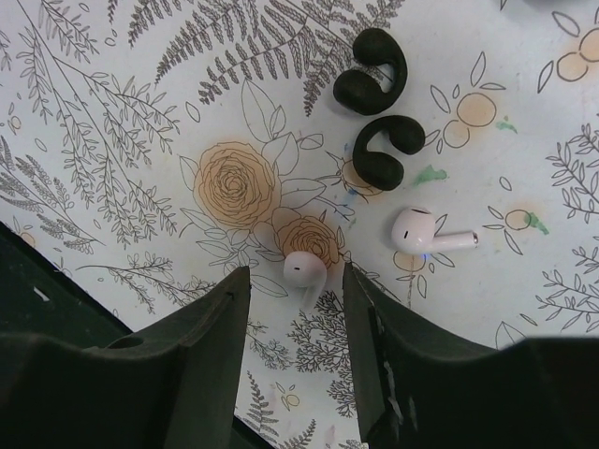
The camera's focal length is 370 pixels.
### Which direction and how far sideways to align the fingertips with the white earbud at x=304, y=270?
Just about 0.003 m right.

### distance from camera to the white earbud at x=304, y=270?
0.152 m, roughly.

